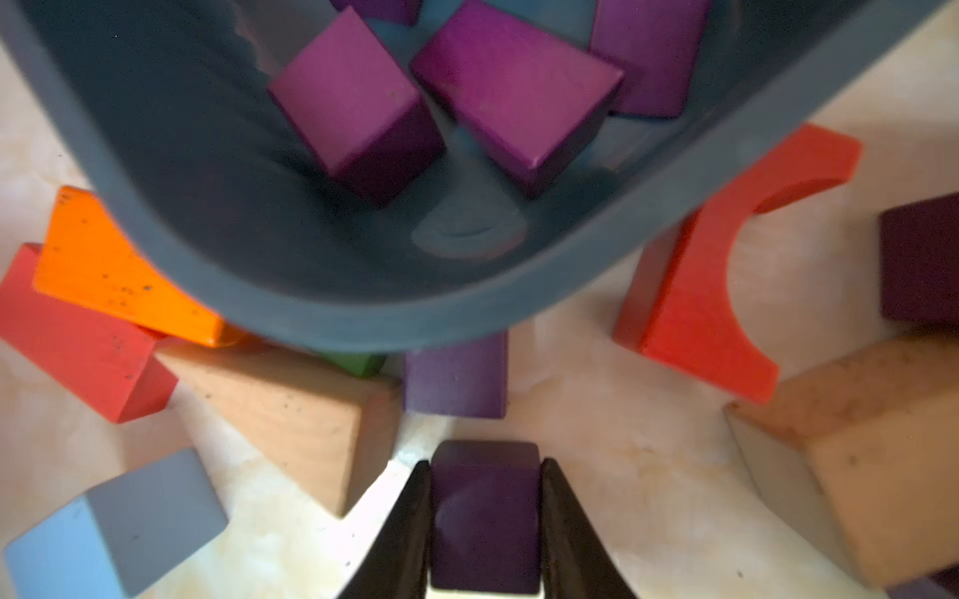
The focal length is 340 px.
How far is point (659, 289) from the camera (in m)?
0.079
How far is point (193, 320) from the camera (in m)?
0.086
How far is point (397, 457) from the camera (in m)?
0.108
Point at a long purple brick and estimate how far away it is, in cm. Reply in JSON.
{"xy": [351, 103], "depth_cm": 8.3}
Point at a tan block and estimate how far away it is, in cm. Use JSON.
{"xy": [850, 444], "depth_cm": 6.8}
